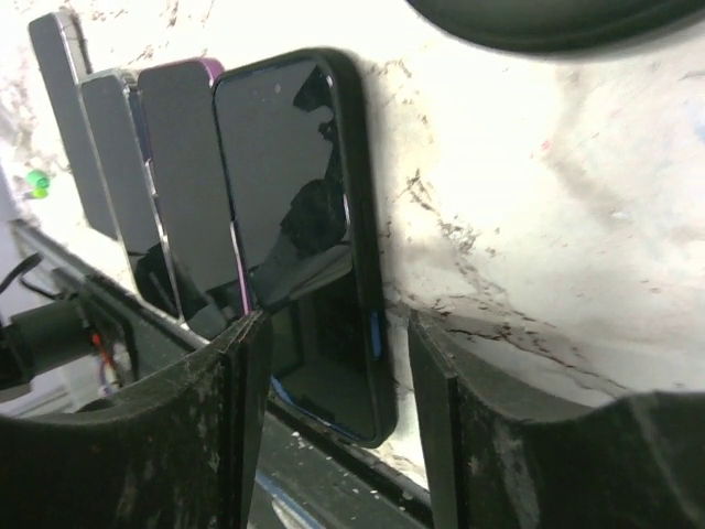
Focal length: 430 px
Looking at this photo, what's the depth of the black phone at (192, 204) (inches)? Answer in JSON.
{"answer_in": 8.4}
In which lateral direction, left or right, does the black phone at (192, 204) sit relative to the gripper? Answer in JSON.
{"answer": "left"}
